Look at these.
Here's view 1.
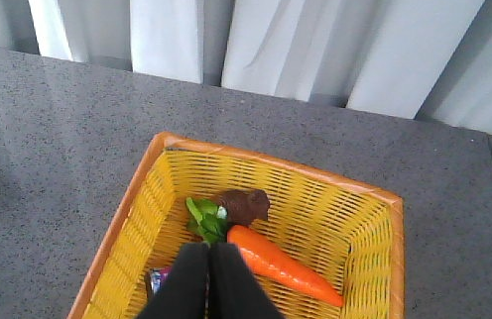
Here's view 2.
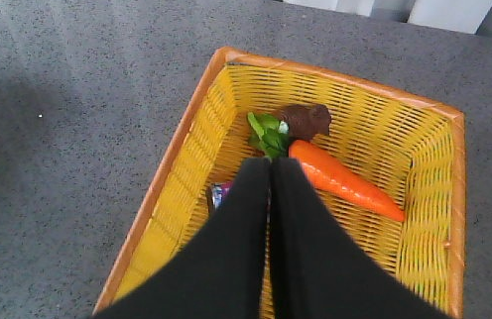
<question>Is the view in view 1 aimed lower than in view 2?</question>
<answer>No.</answer>
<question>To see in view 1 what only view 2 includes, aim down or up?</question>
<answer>Down.</answer>
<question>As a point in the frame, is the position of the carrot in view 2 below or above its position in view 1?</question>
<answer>Above.</answer>
